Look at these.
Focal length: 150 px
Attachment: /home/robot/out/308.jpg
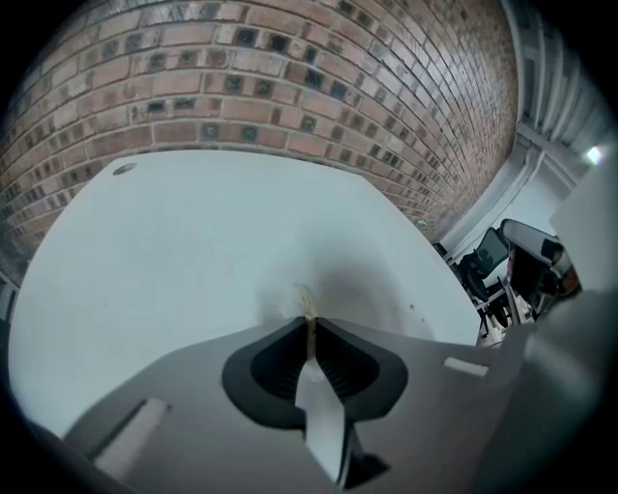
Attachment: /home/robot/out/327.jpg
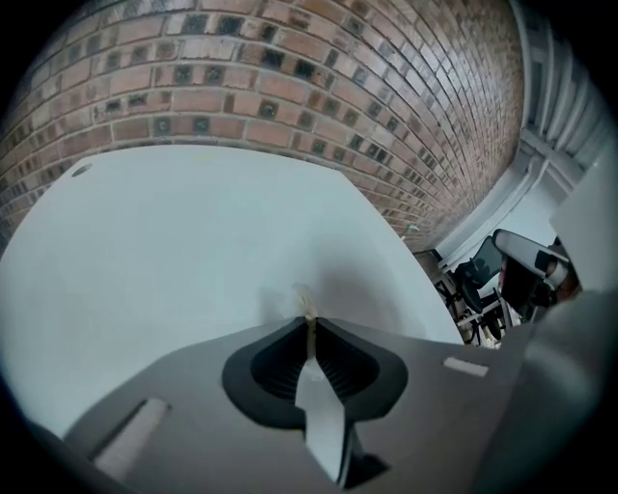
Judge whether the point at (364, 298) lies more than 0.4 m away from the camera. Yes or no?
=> no
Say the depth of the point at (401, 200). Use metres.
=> approx. 0.733 m
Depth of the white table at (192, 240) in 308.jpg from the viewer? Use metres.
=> approx. 0.130 m
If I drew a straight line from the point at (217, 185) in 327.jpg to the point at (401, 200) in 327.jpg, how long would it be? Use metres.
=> approx. 0.884 m
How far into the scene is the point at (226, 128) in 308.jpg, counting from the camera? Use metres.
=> approx. 0.278 m
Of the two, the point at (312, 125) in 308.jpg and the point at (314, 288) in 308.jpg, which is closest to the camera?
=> the point at (314, 288) in 308.jpg
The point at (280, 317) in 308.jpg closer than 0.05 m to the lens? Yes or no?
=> no
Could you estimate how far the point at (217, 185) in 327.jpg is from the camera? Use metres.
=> approx. 0.190 m
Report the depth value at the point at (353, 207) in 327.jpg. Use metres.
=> approx. 0.297 m
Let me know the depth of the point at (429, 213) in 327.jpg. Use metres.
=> approx. 1.011 m
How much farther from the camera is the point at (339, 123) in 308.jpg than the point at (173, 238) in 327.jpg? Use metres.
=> 0.243 m
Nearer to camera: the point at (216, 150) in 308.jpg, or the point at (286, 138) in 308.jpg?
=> the point at (216, 150) in 308.jpg
